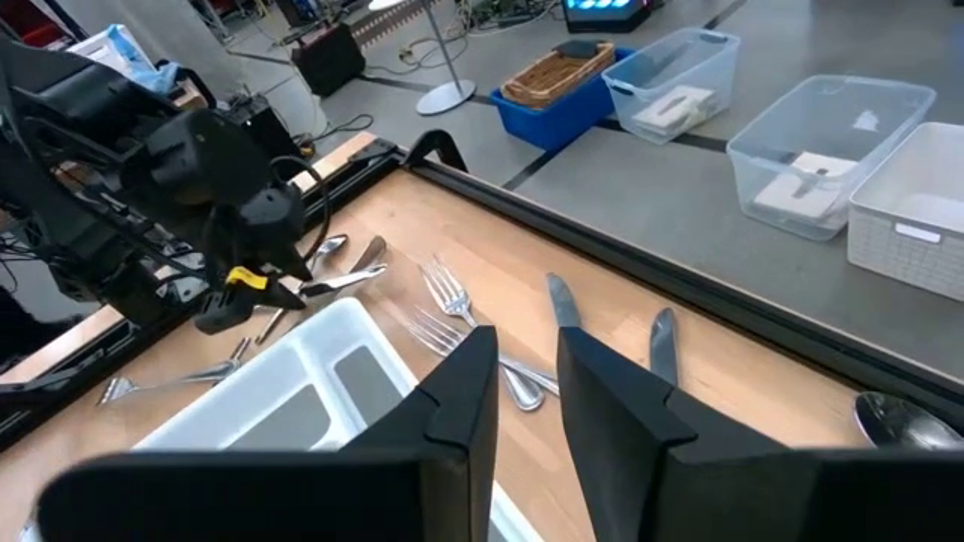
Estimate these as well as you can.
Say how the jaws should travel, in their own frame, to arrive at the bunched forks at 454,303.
left 3.6cm, then down 13.5cm, then forward 32.5cm
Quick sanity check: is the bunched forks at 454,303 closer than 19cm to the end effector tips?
no
